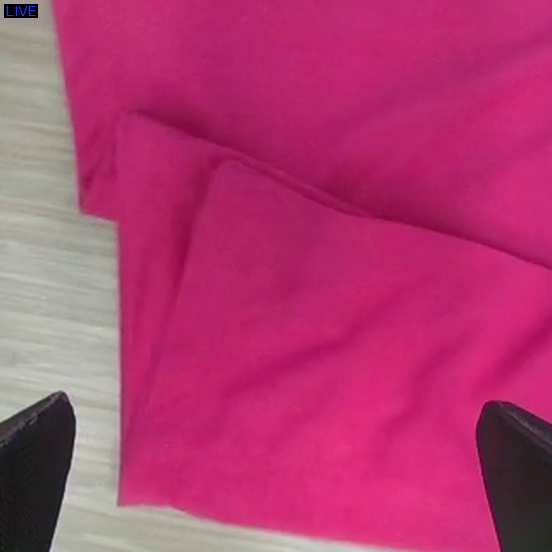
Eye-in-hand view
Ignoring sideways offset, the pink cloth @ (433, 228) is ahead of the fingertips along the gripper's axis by 0.115 metres.
